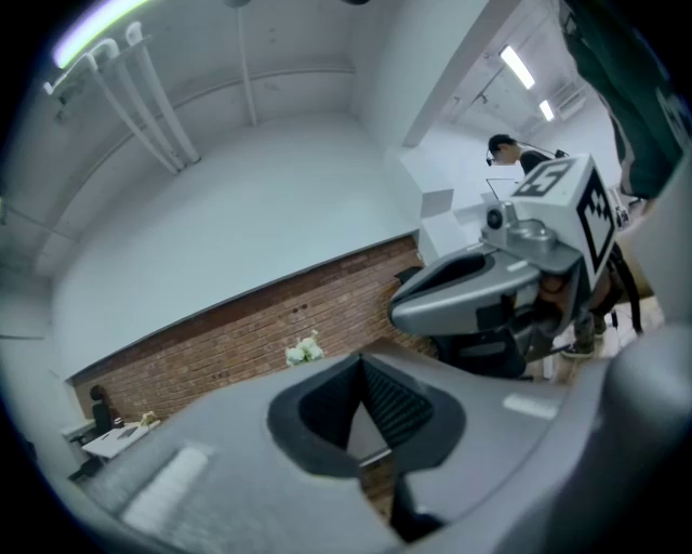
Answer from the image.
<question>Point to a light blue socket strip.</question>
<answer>light blue socket strip not found</answer>
<question>What's the distance between the surface at 265,284 and the surface at 460,326, in cm? A rough figure will do. Leave out the unit.</question>
<answer>109</answer>
<question>Length of the straight line joining the surface at 306,288 and the surface at 428,285, in cm? A rough figure will do. Leave out the unit.</question>
<answer>110</answer>
